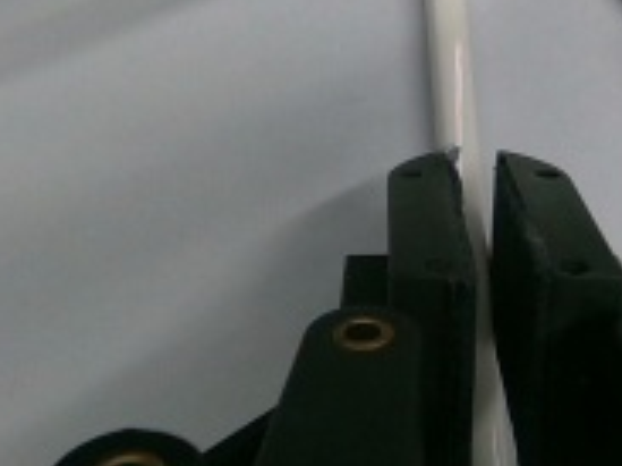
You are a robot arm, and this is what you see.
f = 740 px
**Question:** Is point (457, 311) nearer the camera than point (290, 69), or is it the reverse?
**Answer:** I'd say point (457, 311).

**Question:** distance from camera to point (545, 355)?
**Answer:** About 74 mm from the camera.

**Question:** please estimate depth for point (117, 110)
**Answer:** The depth is 125 mm.

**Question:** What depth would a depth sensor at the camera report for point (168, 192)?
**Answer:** Somewhere near 119 mm.

